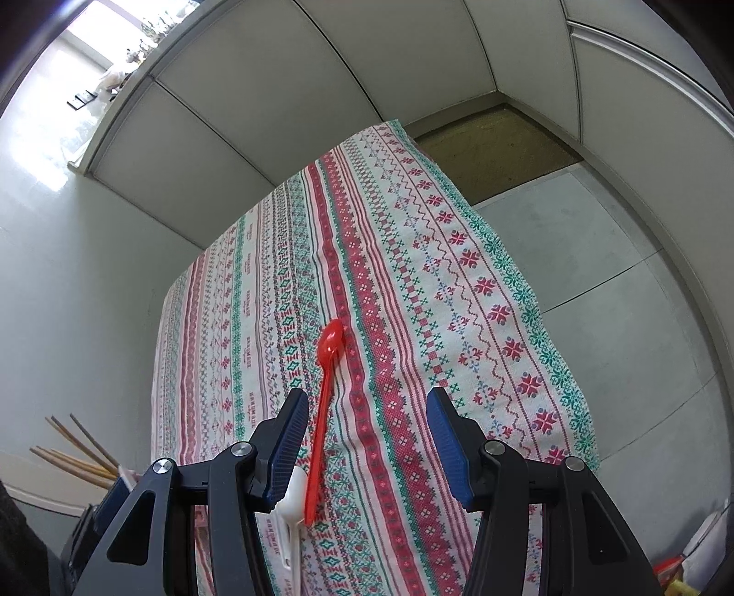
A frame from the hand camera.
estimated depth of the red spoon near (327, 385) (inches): 10
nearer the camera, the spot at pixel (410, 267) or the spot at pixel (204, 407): spot at pixel (410, 267)
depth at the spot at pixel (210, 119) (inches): 22
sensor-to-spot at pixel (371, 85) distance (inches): 23
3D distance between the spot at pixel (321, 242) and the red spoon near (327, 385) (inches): 7
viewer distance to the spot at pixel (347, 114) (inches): 26
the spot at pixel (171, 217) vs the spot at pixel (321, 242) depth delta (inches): 18
